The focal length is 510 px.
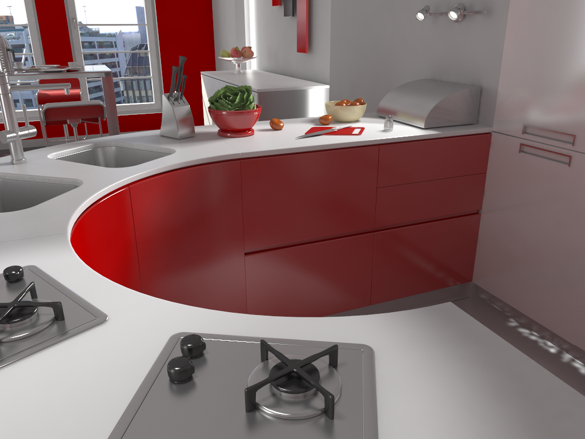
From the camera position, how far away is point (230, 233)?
1963 millimetres

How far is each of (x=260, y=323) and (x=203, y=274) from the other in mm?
1191

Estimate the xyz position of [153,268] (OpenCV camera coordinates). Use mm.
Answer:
(-481, 171, 1750)

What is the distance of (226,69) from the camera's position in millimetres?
6110

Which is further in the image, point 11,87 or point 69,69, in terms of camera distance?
point 69,69

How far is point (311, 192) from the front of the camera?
2047mm

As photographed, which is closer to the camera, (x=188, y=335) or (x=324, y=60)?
(x=188, y=335)

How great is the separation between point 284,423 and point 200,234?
4.45 ft

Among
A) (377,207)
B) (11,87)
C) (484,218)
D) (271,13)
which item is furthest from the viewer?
(271,13)

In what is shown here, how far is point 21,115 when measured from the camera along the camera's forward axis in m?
5.96

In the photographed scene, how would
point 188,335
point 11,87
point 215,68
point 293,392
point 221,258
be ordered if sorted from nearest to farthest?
point 293,392
point 188,335
point 11,87
point 221,258
point 215,68

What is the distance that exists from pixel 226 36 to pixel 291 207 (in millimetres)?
4475

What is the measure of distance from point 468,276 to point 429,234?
0.39 meters

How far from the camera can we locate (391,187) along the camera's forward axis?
7.20 ft

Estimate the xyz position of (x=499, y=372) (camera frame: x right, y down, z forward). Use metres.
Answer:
(0.28, 0.20, 0.68)

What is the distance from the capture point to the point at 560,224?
2.04 metres

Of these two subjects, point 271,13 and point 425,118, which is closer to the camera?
point 425,118

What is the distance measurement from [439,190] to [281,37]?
3217 mm

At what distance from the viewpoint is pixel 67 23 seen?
5.86 metres

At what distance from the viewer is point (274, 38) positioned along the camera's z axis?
5117mm

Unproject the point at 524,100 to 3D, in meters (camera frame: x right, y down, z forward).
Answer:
(0.97, -0.50, 2.12)

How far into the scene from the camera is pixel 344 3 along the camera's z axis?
3351mm

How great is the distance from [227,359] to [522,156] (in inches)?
74.2
